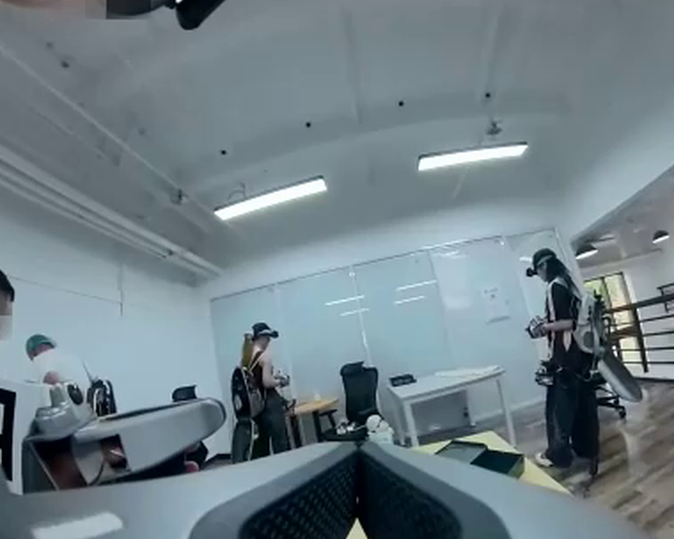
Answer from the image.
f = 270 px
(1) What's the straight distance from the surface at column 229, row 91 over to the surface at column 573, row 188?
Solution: 4.02 m
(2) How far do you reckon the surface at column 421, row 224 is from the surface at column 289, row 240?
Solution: 1.78 m
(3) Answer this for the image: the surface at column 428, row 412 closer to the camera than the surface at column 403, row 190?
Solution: Yes
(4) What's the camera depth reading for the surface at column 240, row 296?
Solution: 3.62 m
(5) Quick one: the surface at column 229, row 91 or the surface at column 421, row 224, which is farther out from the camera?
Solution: The surface at column 421, row 224
